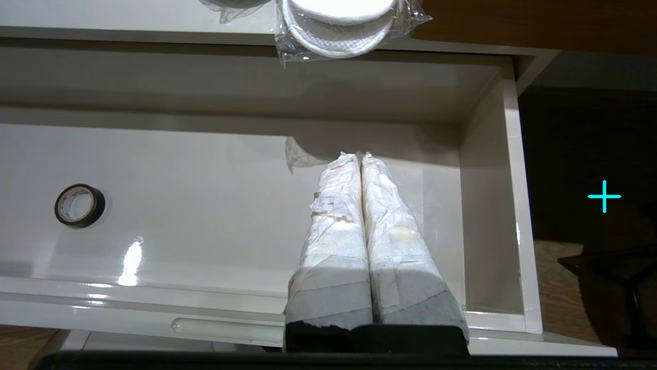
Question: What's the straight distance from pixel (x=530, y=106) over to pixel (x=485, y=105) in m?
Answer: 0.674 m.

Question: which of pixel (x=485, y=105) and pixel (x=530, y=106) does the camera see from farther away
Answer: Pixel (x=530, y=106).

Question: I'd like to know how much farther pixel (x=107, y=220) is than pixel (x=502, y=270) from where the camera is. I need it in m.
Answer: 0.136 m.

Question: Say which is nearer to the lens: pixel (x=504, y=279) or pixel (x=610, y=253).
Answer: Pixel (x=504, y=279).

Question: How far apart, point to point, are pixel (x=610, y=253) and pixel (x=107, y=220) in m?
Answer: 0.860 m.

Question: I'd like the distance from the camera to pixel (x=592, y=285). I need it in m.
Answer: 0.761 m.

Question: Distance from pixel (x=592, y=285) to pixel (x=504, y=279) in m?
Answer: 0.661 m.

